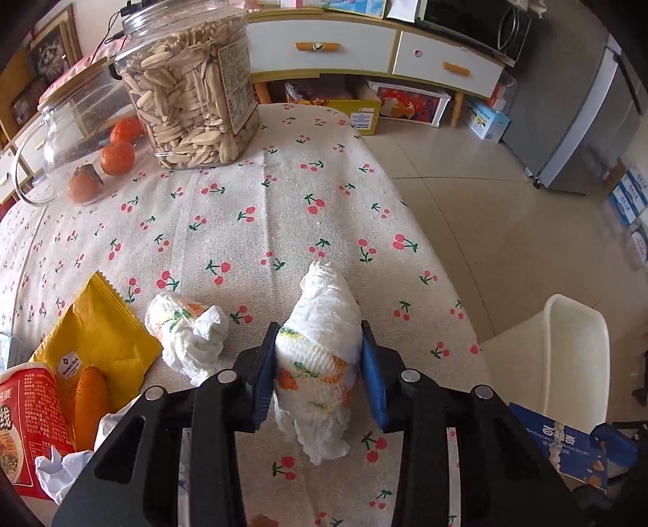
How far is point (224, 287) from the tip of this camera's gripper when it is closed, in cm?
5.9

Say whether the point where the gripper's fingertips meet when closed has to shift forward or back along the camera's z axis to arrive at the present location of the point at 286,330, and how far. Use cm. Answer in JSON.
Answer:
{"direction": "back", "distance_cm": 3.2}

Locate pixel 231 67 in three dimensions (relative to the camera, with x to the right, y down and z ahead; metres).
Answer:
(-0.063, -0.144, 0.127)

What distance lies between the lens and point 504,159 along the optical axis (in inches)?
30.95

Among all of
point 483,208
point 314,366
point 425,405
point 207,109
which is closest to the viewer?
point 425,405

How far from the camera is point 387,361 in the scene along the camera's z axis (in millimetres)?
88

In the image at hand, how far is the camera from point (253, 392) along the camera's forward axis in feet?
0.235

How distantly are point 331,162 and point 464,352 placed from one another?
172 mm

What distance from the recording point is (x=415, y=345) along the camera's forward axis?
0.427 feet

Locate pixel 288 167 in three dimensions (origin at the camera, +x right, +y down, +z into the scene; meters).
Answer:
(-0.024, -0.078, 0.182)

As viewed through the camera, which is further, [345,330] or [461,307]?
[461,307]

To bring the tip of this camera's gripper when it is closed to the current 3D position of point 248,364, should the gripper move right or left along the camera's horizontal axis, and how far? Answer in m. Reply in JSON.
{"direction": "left", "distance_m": 0.026}

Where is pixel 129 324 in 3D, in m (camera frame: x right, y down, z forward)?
(-0.102, 0.030, 0.104)

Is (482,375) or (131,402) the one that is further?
(482,375)

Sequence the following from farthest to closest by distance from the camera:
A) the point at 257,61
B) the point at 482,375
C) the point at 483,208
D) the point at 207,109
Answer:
the point at 483,208
the point at 257,61
the point at 207,109
the point at 482,375

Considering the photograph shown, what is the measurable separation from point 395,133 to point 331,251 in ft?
2.622

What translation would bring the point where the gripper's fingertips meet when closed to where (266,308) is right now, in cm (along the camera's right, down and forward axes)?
(-2.8, -1.3, 0.1)

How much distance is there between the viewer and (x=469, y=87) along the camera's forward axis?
24.56 inches

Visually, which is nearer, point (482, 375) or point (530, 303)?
point (482, 375)

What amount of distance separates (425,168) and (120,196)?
759 mm

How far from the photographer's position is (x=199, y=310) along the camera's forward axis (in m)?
0.107

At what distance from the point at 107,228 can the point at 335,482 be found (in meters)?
0.239

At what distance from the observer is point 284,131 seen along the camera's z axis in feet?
0.673

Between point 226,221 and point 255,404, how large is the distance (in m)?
0.122

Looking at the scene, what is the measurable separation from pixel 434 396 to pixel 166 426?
85 millimetres

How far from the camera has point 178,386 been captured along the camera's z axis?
108mm

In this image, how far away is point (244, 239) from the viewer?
150 millimetres
